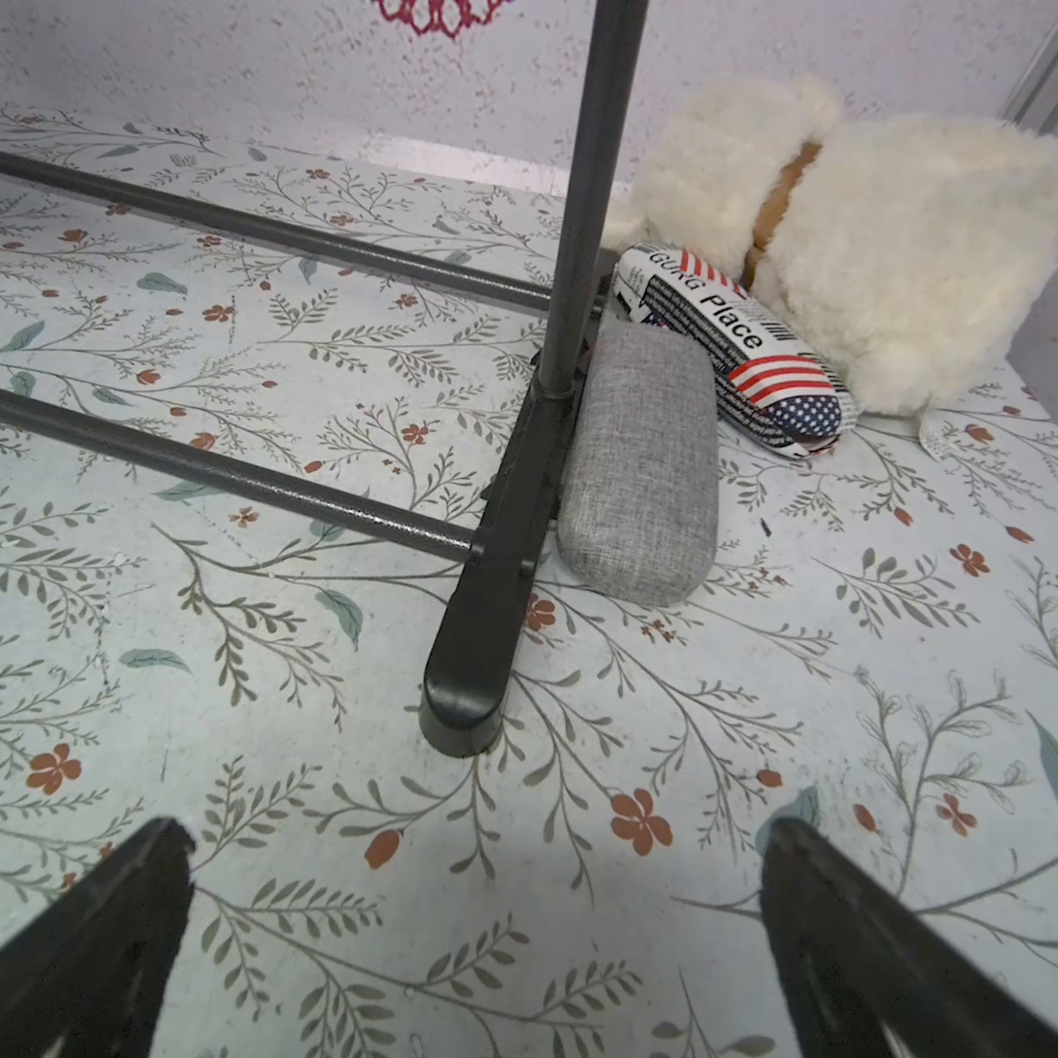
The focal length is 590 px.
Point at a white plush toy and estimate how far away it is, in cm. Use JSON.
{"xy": [897, 229], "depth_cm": 28.7}
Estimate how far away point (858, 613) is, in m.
0.25
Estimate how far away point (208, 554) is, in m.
0.23
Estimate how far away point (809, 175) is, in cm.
32.5
